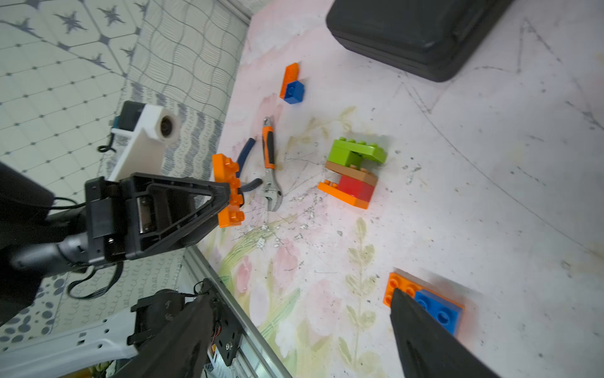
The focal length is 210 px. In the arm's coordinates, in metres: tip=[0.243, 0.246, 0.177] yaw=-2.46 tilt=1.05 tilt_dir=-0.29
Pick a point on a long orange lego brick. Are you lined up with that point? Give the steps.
Long orange lego brick: at (223, 169)
Where the gripper would land if it went straight down: (416, 285)
Offset right in the picture ≈ -0.101 m
Offset up in the picture ≈ 0.093 m
Picture right, in the arm's axes = (cos(yaw), sin(yaw)) = (cos(-2.46), sin(-2.46)) = (-0.777, -0.630)
Picture up, in the arm's axes = (-sin(yaw), cos(yaw)) = (0.630, -0.777)
Move = offset right × picture right + offset up × picture up = -0.101 × (-0.777, -0.630) + 0.093 × (0.630, -0.777) = (0.137, -0.009) m
New position = tip + move = (0.243, 0.246) + (0.137, -0.009) = (0.380, 0.237) m
Distance to move = √(0.137² + (-0.009)²) = 0.137 m
Lined up (within 0.02 m)? 0.137 ≥ 0.02, so no
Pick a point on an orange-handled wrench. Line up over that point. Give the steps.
Orange-handled wrench: at (270, 163)
Where the gripper would land if it went straight down: (416, 285)
Offset right in the picture ≈ -0.237 m
Offset up in the picture ≈ 0.192 m
Picture right, in the arm's axes = (cos(yaw), sin(yaw)) = (cos(-2.46), sin(-2.46)) = (-0.777, -0.630)
Picture up, in the arm's axes = (-sin(yaw), cos(yaw)) = (0.630, -0.777)
Move = offset right × picture right + offset up × picture up = -0.237 × (-0.777, -0.630) + 0.192 × (0.630, -0.777) = (0.305, 0.000) m
New position = tip + move = (0.243, 0.246) + (0.305, 0.000) = (0.548, 0.246) m
Distance to move = √(0.305² + 0.000²) = 0.305 m
Lined up before moving (within 0.02 m)? 0.305 ≥ 0.02, so no
